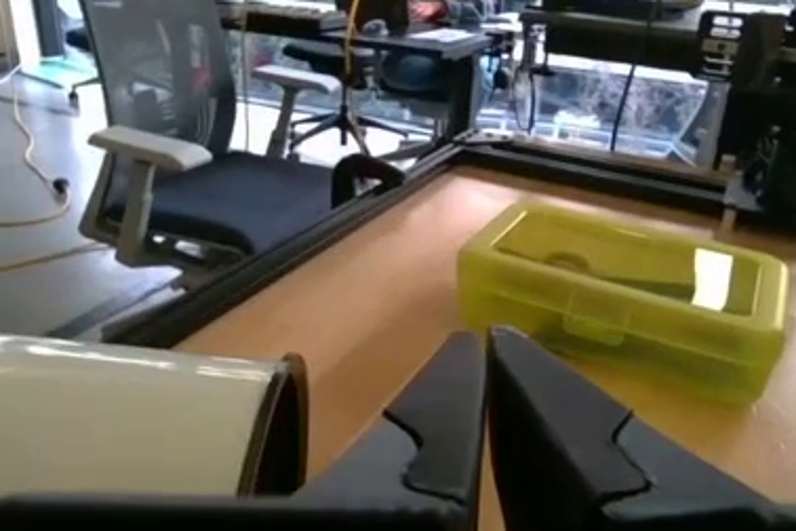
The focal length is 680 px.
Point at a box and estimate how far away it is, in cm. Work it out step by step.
Position in the image: (624, 293)
Endpoints: (463, 251), (784, 338)
Size in pixels = sqrt((784 - 463)^2 + (338 - 251)^2) = 333 px
True size ≈ 20.5 cm
Distance from the camera = focal length * true size / size in pixels = 680 * 20.5 / 333 = 41.9 cm
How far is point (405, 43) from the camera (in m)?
2.19
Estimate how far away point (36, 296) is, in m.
2.19
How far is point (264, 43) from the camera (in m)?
2.51
